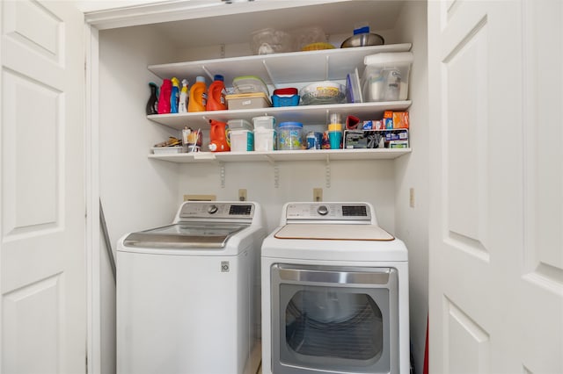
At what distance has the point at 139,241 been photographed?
1.40m

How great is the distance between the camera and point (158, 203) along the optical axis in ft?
6.63

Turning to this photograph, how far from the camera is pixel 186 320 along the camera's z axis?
1343mm

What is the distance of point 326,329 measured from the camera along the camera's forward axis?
128 centimetres

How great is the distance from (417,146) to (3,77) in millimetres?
1889

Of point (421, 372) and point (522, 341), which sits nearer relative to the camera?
point (522, 341)

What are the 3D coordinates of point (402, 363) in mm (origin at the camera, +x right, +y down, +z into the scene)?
(555, 813, 1155)

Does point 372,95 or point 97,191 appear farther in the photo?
point 372,95

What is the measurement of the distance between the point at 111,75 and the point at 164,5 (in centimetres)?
60

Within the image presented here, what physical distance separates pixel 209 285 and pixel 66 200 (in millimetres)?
784

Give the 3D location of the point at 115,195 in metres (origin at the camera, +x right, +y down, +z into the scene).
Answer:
(-1.04, 0.05, 1.58)

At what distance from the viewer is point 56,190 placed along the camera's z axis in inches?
44.4

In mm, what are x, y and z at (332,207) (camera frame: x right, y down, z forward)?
(373, 150, 1823)

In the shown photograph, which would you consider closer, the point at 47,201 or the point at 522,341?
the point at 522,341

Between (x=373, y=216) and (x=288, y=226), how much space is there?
62 cm

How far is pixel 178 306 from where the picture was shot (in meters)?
1.35

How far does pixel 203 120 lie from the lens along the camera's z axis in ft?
6.49

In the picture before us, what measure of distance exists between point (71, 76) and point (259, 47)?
1.19 metres

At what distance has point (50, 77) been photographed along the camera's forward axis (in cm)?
109

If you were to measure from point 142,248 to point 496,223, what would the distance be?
1.52m

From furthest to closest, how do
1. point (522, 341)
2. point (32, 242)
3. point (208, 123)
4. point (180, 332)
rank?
point (208, 123)
point (180, 332)
point (32, 242)
point (522, 341)

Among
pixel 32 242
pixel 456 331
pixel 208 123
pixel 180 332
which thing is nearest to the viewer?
pixel 456 331

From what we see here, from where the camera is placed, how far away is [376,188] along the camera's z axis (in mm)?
2051
